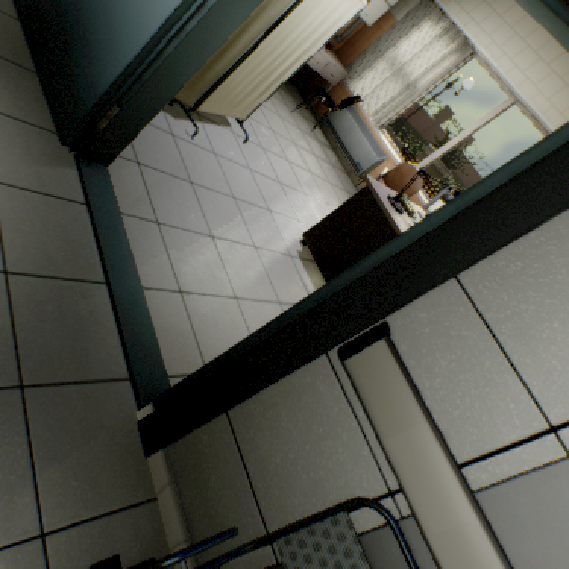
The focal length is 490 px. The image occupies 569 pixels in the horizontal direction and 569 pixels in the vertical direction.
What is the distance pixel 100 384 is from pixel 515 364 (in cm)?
158

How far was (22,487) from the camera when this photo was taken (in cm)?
164

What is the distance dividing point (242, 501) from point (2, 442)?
847 mm

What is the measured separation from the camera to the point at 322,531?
59.7 inches

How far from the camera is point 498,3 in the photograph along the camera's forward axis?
6308 mm

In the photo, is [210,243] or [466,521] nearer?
[466,521]

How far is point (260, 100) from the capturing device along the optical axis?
4.54 meters

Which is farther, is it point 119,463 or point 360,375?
point 119,463

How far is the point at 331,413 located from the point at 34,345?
3.92 feet

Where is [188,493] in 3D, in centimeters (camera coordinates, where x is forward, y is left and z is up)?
(195, 38, -79)

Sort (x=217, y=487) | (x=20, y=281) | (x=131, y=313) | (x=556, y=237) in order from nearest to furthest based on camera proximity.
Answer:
(x=556, y=237)
(x=217, y=487)
(x=20, y=281)
(x=131, y=313)

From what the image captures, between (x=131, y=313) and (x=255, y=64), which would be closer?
(x=131, y=313)

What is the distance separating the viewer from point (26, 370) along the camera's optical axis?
1843mm

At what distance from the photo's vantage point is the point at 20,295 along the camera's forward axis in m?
1.98

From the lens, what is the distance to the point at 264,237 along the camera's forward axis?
4.01 metres

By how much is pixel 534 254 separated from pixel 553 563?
741 mm

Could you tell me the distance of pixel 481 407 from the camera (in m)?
1.39

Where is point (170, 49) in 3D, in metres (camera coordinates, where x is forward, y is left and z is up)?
(2.29, 0.57, 1.18)

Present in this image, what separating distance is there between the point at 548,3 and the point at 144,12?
1801mm

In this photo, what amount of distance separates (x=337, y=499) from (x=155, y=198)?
2.18 meters

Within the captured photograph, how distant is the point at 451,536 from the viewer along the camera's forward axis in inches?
53.8

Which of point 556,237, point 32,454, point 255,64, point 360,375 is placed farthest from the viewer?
point 255,64

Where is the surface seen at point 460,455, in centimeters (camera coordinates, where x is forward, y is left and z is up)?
(141, -47, -46)
